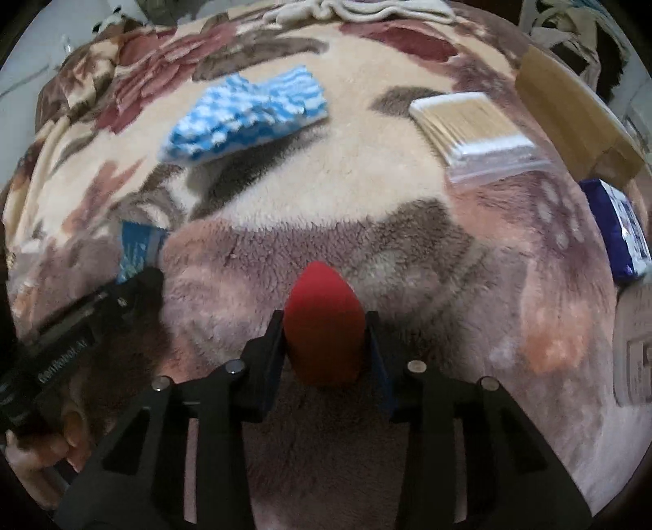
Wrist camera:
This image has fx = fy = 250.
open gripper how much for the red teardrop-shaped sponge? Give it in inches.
1.3 in
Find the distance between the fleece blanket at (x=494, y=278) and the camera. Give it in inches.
4.3 in
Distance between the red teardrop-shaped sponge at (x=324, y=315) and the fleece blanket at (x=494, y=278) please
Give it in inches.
3.6 in
